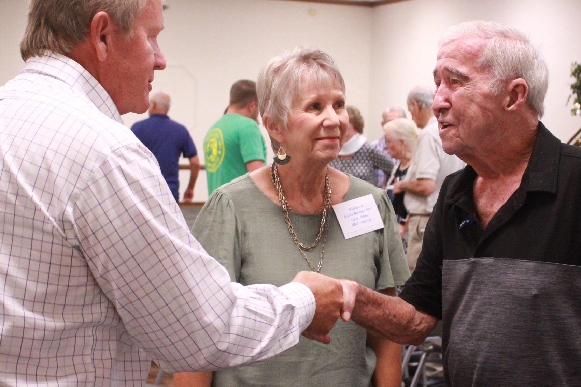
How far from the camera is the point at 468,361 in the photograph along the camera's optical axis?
1595mm

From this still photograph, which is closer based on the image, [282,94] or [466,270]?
[466,270]

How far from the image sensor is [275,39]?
48.6 ft

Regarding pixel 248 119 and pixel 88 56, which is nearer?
pixel 88 56

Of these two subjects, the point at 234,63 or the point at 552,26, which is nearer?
the point at 552,26

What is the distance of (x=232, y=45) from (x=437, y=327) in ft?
37.3

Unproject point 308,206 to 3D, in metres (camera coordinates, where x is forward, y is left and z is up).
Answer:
(1.98, -0.05, -0.03)

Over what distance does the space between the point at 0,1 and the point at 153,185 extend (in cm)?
1284

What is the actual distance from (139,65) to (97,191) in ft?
1.01

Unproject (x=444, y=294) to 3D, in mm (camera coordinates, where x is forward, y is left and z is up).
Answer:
(1687, -330, -215)

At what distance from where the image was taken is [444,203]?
1.78 m

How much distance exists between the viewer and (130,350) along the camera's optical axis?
1389 mm

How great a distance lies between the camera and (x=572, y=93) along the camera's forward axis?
10.4m

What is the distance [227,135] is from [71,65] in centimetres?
410

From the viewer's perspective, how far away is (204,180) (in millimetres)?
14279

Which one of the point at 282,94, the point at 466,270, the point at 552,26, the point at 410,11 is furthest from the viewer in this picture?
the point at 410,11

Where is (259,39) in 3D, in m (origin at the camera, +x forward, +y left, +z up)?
(14.72, 0.57, 2.83)

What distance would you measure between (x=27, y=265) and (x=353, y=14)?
48.4 ft

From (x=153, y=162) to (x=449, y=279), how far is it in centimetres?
70

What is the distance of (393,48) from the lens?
14928 millimetres

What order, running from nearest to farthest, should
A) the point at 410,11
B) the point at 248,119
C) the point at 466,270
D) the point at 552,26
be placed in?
the point at 466,270 < the point at 248,119 < the point at 552,26 < the point at 410,11

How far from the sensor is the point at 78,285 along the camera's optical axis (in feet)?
4.19

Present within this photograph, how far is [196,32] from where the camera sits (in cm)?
1429
